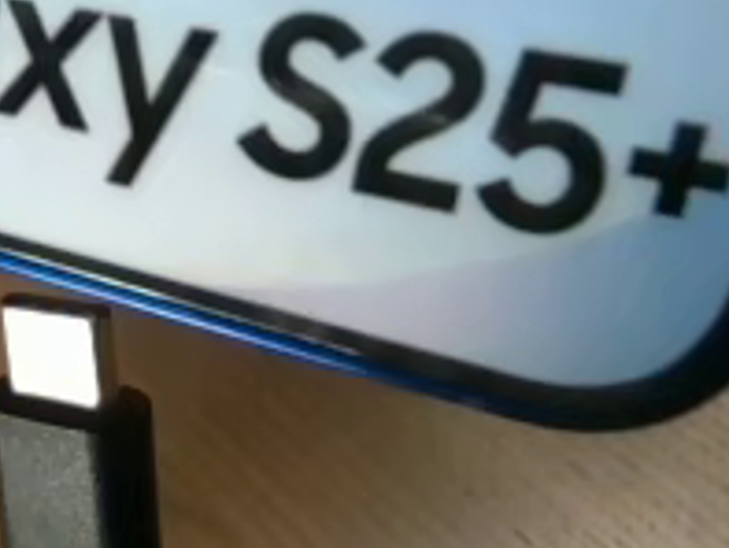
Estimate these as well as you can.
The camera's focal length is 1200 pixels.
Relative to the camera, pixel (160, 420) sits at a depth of 38.1 cm.
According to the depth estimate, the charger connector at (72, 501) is 8.5 cm from the camera.
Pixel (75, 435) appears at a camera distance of 8.4 cm.
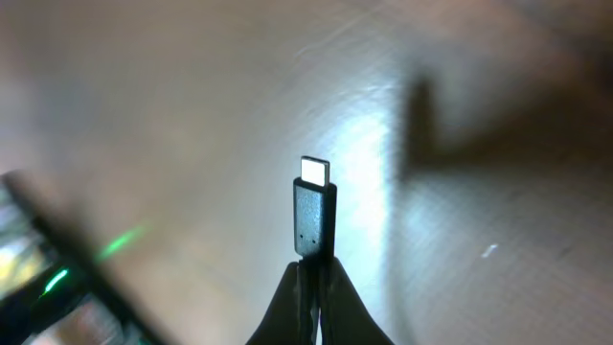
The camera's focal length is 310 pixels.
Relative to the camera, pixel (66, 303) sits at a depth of 36.0 cm.
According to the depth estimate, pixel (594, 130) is 7.4 cm from the camera.
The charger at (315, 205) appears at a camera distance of 8.3 cm.
